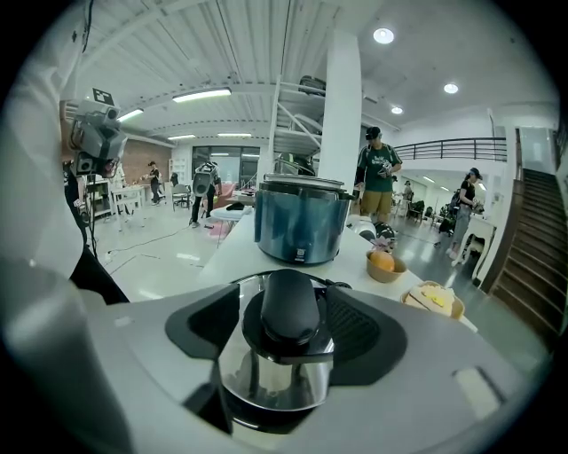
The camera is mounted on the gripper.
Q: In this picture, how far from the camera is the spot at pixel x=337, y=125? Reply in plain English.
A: Looking through the camera, the spot at pixel x=337, y=125 is about 88.5 cm away.
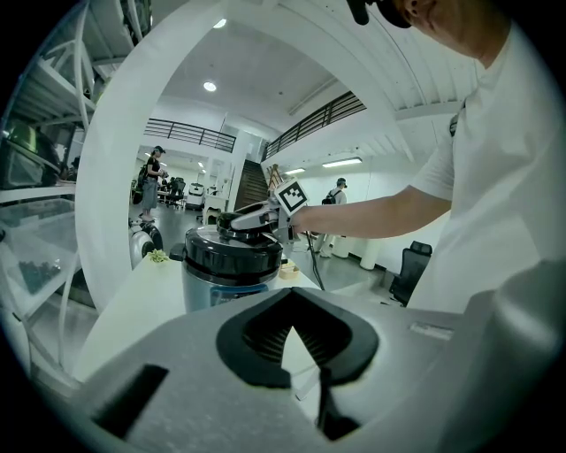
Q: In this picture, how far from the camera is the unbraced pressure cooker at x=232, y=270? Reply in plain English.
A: Looking through the camera, the unbraced pressure cooker at x=232, y=270 is about 22.9 cm away.
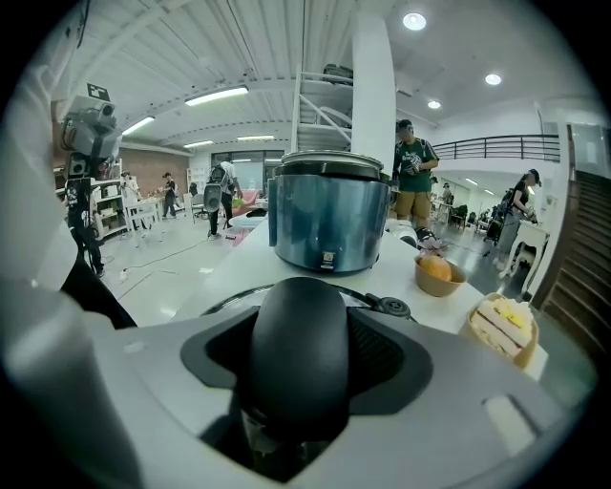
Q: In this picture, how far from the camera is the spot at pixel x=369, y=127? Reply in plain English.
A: Looking through the camera, the spot at pixel x=369, y=127 is about 78.5 cm away.
